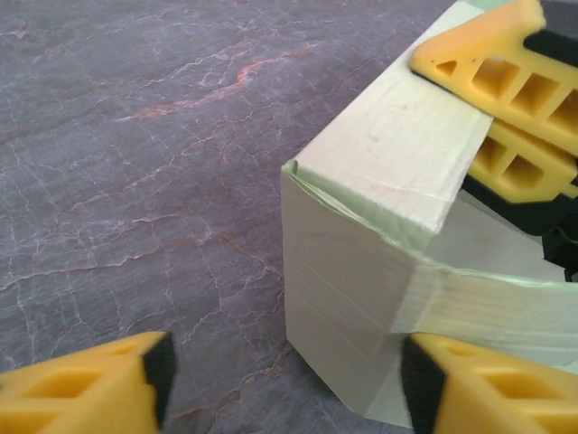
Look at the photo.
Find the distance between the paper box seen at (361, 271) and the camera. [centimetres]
Depth: 8.7 centimetres.
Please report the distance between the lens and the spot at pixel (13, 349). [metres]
Maybe 0.148 metres.
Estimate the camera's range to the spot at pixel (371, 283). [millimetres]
Approximately 87 millimetres.
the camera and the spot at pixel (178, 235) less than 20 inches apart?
Yes.
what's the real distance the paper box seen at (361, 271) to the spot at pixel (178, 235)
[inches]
Approximately 5.0 inches.
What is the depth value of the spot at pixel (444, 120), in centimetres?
The depth is 10.3 centimetres.
